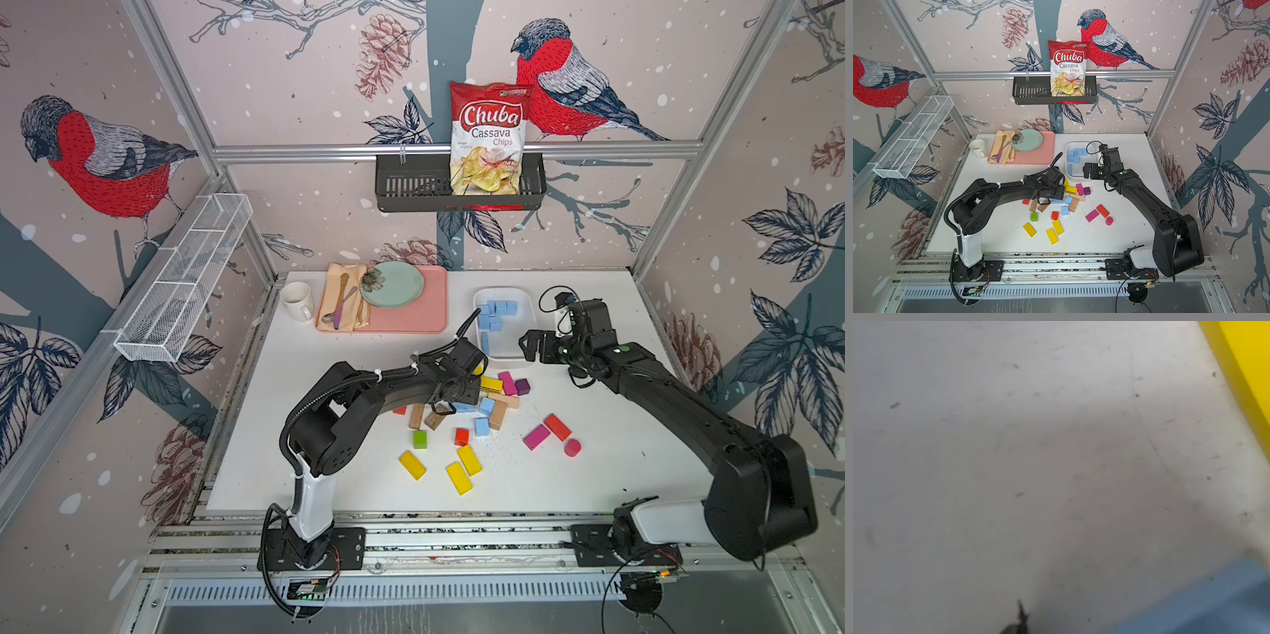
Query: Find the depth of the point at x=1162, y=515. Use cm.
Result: 10.4 cm.
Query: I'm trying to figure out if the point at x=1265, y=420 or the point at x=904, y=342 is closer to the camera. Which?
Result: The point at x=1265, y=420.
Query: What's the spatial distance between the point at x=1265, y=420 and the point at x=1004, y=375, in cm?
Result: 6.6 cm.
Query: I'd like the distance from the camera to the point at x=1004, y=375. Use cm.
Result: 10.5 cm.
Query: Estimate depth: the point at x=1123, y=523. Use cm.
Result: 10.6 cm.
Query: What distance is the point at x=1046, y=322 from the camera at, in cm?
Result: 10.1 cm.
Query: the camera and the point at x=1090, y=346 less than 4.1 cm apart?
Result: No.
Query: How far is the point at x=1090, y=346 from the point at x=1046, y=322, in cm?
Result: 1.2 cm.
